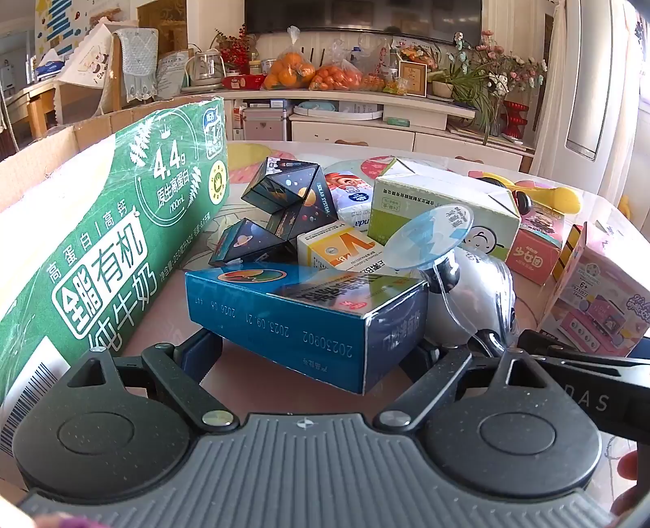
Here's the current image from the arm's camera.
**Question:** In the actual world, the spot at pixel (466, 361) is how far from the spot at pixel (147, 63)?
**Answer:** 184.2 centimetres

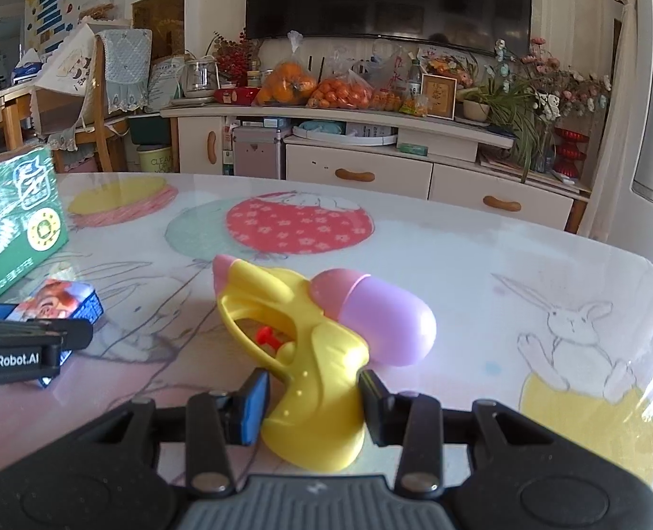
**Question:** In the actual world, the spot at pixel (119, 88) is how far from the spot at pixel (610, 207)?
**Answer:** 208.7 centimetres

